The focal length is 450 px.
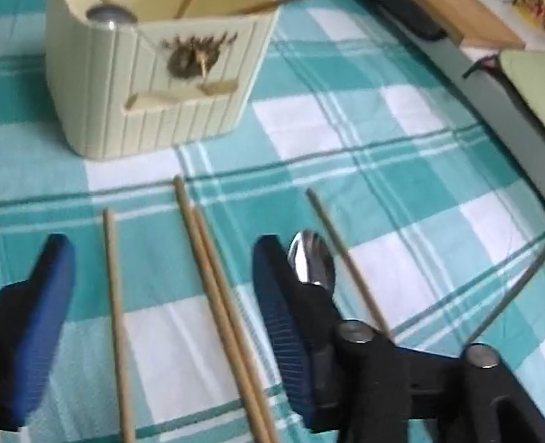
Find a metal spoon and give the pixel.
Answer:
[313, 261]

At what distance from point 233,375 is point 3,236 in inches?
6.92

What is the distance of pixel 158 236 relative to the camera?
306mm

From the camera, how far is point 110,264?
0.28m

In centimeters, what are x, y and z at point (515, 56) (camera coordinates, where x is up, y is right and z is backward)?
(21.8, 38.4, -57.7)

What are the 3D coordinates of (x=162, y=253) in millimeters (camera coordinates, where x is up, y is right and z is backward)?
(-23, -74, -300)

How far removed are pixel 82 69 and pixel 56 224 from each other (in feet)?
0.35

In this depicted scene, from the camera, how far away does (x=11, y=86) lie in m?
0.33

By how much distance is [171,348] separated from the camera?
0.27 meters

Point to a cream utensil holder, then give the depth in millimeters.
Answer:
(157, 58), 267 millimeters

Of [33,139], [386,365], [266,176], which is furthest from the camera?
[266,176]

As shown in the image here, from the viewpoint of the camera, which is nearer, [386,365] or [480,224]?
[386,365]

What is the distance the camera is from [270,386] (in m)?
0.27

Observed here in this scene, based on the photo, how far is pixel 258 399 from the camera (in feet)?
0.86

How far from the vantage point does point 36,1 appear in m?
0.40

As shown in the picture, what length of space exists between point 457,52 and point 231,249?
1.430 feet

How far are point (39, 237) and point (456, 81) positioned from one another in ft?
1.78

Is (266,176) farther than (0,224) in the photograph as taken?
Yes

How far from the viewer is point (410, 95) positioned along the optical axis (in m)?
0.53

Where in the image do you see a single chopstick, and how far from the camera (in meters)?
(121, 370), 0.246 meters
